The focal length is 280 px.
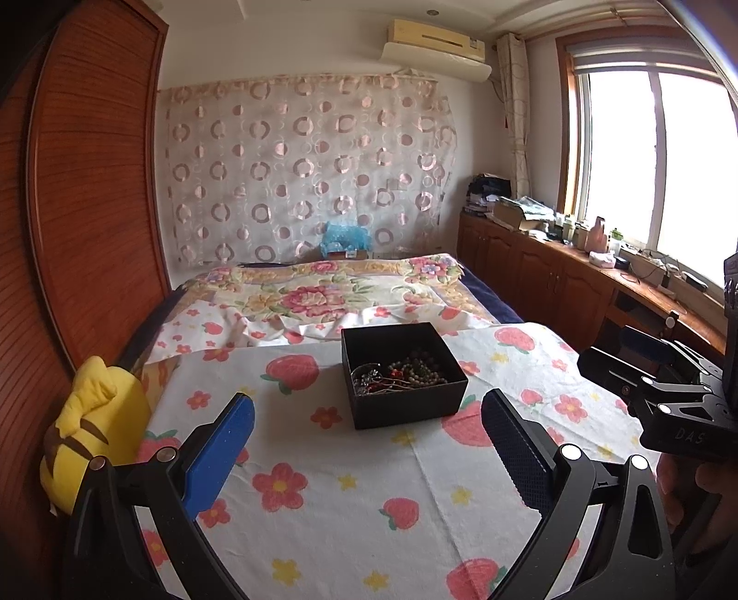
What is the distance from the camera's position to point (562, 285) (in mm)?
1299

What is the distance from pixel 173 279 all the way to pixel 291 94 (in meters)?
1.73

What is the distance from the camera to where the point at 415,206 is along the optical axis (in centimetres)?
212.2

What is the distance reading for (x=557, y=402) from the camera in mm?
325

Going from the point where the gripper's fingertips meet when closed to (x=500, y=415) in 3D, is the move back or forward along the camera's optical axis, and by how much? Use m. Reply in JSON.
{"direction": "back", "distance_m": 0.037}

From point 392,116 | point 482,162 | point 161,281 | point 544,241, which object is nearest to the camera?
point 161,281

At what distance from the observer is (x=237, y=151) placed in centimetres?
165.2

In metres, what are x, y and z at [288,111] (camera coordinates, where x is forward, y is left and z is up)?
(1.603, 0.581, 1.451)

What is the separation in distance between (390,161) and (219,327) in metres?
1.73

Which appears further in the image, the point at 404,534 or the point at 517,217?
the point at 517,217

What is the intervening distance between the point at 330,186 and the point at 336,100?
68.3 centimetres

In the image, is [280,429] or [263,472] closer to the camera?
[263,472]

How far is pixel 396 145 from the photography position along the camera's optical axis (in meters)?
1.88

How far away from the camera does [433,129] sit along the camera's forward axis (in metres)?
1.85

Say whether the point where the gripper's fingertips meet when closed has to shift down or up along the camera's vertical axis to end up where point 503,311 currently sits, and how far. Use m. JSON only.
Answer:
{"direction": "up", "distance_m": 0.044}

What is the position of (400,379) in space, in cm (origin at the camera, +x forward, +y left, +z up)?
(34.5, -3.9, -8.1)

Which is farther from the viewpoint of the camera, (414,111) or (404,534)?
(414,111)

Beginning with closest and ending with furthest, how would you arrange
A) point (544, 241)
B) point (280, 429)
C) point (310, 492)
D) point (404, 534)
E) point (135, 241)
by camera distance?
1. point (404, 534)
2. point (310, 492)
3. point (280, 429)
4. point (135, 241)
5. point (544, 241)

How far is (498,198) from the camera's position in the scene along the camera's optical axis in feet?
5.65

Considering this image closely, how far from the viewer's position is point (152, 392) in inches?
19.03

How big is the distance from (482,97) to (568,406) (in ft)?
8.41

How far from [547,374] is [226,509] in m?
0.47

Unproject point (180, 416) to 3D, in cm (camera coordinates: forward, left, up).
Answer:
(29.0, 24.3, -13.1)

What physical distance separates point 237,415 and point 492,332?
478 millimetres

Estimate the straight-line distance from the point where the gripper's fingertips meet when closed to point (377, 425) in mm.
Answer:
194

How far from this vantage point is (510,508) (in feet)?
0.67

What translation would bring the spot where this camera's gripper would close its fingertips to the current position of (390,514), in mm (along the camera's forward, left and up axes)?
(82, -20, -148)
